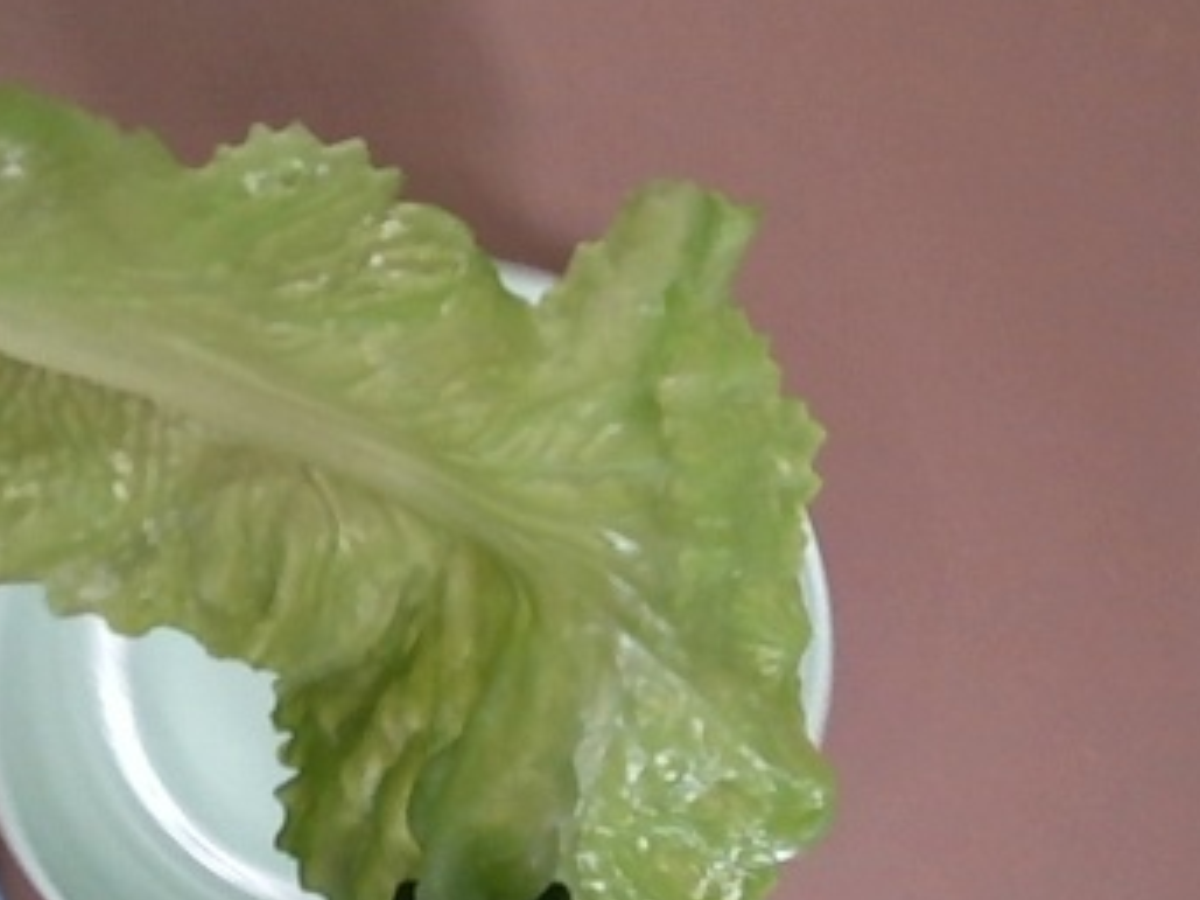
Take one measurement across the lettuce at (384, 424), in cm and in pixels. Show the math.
True span ~ 13.2 cm
Edges: (45, 99), (813, 836)
Span in the image = sqrt((813 - 45)**2 + (836 - 99)**2) = 1064 px
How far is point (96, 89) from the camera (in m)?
0.291
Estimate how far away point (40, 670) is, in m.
0.307
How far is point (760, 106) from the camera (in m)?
0.319
